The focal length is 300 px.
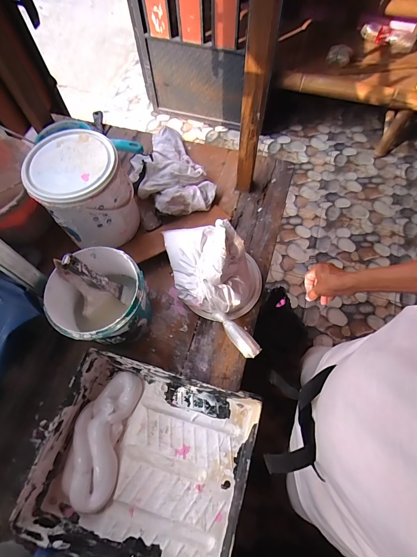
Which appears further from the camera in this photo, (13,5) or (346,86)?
(346,86)

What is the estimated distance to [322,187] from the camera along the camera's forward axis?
175.6cm

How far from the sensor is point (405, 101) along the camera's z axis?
5.204ft

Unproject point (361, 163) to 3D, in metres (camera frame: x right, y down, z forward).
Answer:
(0.947, -0.712, 1.853)

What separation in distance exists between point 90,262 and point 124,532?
0.471 meters

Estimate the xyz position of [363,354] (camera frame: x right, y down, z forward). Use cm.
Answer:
(17.9, 8.8, 34.3)

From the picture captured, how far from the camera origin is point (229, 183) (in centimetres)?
80.3

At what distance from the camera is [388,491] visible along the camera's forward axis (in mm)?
239

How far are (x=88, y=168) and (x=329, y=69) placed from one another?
1739 millimetres

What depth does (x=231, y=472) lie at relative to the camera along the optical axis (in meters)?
0.532

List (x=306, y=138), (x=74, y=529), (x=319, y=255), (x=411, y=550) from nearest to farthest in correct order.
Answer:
1. (x=411, y=550)
2. (x=74, y=529)
3. (x=319, y=255)
4. (x=306, y=138)

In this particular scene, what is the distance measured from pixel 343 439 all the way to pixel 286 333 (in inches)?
39.95

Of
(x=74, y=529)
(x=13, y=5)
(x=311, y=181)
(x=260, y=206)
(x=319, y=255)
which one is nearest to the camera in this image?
(x=74, y=529)

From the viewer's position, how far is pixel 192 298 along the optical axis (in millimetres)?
613

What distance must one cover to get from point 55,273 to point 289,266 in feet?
4.023

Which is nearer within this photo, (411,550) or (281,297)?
(411,550)

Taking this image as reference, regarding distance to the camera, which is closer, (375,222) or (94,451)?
(94,451)

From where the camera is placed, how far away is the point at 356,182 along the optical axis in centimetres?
178.4

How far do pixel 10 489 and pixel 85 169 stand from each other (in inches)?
23.99

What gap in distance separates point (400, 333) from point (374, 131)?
85.43 inches

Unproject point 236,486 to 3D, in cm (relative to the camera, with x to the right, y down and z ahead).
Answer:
(4.9, 36.1, 51.8)

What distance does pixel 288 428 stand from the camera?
4.188 feet

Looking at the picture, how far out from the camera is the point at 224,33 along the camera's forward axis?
1.541 metres
